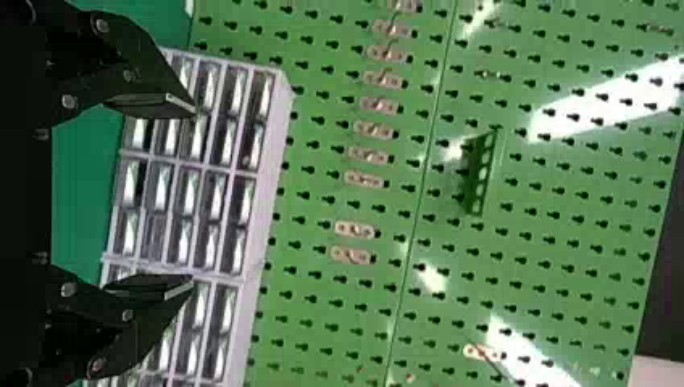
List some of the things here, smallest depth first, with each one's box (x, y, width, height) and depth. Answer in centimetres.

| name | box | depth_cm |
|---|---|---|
| silver metal piece | [229, 69, 18, 47] | 51.6 |
| gray plastic grid tray | [90, 48, 204, 339] | 51.7 |
| silver metal piece | [463, 343, 40, 20] | 65.1 |
| silver metal piece | [371, 19, 42, 20] | 66.8 |
| silver metal piece | [366, 45, 44, 18] | 66.9 |
| silver metal piece | [363, 69, 42, 21] | 67.0 |
| silver metal piece | [353, 121, 44, 19] | 67.1 |
| silver metal piece | [360, 97, 40, 19] | 67.1 |
| silver metal piece | [348, 145, 42, 19] | 67.1 |
| silver metal piece | [344, 171, 42, 18] | 67.2 |
| silver metal piece | [334, 221, 42, 19] | 67.6 |
| silver metal piece | [331, 245, 42, 19] | 67.8 |

